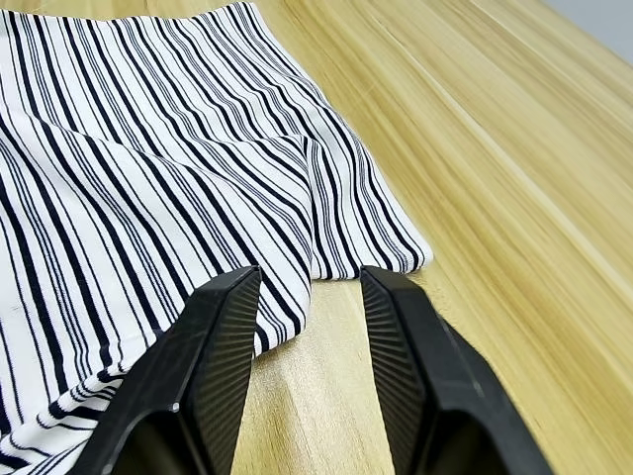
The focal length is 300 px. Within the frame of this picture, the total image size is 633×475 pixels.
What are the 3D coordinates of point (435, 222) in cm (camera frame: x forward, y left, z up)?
(21.7, -8.6, 2.4)

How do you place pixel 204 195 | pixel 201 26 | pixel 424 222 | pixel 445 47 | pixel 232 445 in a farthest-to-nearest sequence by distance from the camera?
pixel 445 47
pixel 201 26
pixel 424 222
pixel 204 195
pixel 232 445

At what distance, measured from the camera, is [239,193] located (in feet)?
0.59

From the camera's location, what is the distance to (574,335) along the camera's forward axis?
18.9 centimetres

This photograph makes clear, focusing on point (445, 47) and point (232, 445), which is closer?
point (232, 445)

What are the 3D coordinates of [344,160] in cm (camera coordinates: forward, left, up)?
(21.4, -2.0, 6.7)

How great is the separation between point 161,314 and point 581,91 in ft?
1.98

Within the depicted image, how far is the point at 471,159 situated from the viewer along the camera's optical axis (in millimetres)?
270

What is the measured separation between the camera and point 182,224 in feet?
0.53

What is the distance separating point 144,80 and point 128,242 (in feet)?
0.49

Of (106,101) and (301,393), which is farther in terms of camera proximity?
(106,101)

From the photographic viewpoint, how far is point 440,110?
30.5 centimetres

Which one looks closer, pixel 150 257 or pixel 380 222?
pixel 150 257

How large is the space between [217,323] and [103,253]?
0.371 feet

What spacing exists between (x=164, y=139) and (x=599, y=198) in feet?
1.26

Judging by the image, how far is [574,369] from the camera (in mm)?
175

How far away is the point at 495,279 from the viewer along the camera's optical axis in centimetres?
20.0

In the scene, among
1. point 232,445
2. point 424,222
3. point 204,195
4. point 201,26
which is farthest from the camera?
point 201,26

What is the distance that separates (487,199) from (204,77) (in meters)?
0.25

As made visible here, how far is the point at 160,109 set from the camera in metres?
0.21

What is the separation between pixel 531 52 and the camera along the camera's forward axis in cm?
46.8

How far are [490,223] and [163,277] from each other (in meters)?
0.23

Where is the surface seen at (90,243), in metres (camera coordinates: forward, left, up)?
(0.145, 0.109, 0.005)
